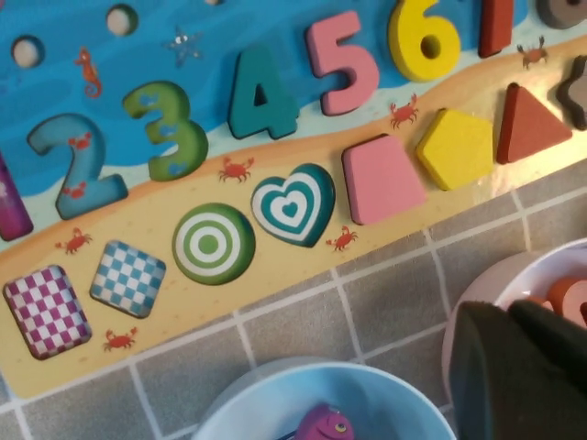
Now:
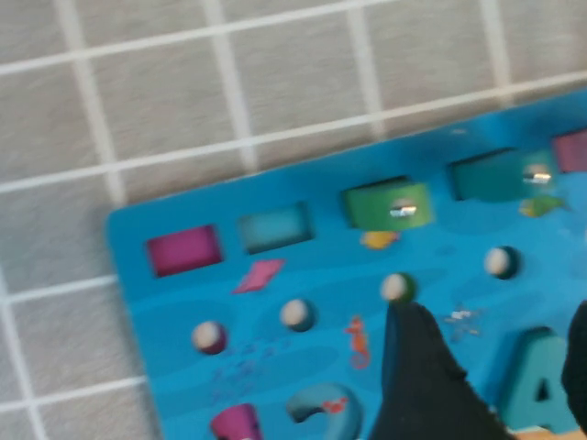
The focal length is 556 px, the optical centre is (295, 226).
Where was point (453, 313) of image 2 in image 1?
[176, 39]
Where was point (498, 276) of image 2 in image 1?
[211, 2]
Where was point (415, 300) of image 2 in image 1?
[138, 29]
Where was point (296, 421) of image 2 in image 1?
[40, 153]
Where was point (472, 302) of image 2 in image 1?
[188, 27]
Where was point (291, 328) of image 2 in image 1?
[22, 65]
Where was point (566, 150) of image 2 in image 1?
out of view
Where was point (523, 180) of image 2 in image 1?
out of view
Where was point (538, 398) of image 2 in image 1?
[256, 102]
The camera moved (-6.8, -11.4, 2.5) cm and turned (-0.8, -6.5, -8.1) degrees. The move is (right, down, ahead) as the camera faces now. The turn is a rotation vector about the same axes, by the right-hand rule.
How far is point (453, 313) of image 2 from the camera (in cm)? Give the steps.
In image 1: (176, 39)
Lens distortion: small
Without the rotation = (176, 39) rotated by (0.8, 6.5, 8.1) degrees = (268, 23)
Parallax in y = 23 − 313 = -290 px
Pixels from centre = 23 − 226 = -203 px
Depth = (focal length × move down − pixels from centre × move ahead) ÷ parallax = (556 × (-11.4) − (-203) × 2.5) ÷ (-290) = (-6338.4 − (-507.5)) ÷ (-290) = -5830.9 ÷ (-290) = 20.1 cm
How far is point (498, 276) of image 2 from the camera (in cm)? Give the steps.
In image 1: (211, 2)
Lens distortion: small
Without the rotation = (211, 2) rotated by (0.8, 6.5, 8.1) degrees = (307, -11)
Parallax in y = -11 − 276 = -287 px
Pixels from centre = -11 − 226 = -237 px
Depth = (focal length × move down − pixels from centre × move ahead) ÷ parallax = (556 × (-11.4) − (-237) × 2.5) ÷ (-287) = (-6338.4 − (-592.5)) ÷ (-287) = -5745.9 ÷ (-287) = 20.0 cm
